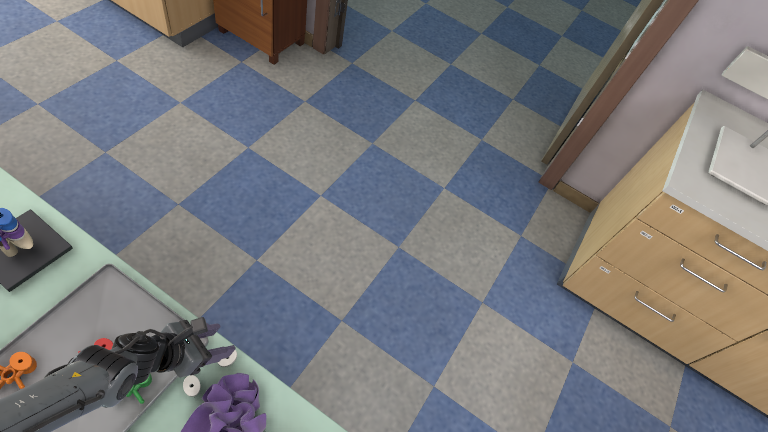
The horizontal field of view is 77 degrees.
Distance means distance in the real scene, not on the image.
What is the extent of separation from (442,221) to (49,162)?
1.806 m

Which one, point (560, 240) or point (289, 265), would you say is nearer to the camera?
point (289, 265)

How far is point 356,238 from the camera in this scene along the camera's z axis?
7.355ft

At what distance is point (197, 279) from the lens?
6.544 ft

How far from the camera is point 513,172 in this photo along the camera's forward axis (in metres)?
2.657

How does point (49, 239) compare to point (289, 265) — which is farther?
point (289, 265)

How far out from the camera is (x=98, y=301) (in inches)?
42.64

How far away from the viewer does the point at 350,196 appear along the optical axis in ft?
7.769

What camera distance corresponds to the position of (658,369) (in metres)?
2.150

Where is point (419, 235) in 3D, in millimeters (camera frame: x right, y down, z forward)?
(168, 92, 2315)

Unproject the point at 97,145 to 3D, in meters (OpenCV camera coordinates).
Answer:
(-1.330, -0.327, 2.267)

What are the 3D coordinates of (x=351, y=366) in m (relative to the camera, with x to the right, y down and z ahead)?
(-0.127, 0.589, 1.912)

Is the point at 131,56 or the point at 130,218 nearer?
the point at 130,218

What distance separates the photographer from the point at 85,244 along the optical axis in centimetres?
115.5

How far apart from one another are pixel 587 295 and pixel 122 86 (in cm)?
246.7

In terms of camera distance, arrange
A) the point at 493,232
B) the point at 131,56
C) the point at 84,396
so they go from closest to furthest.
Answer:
the point at 84,396, the point at 493,232, the point at 131,56

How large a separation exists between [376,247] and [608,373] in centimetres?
113.9

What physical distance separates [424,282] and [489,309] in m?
0.310

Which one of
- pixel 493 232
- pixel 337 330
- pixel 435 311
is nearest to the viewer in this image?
pixel 337 330

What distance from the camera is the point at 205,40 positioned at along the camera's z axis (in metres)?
2.795

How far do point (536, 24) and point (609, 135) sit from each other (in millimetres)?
1622

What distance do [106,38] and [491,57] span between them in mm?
2284

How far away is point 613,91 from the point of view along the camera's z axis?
2093 millimetres
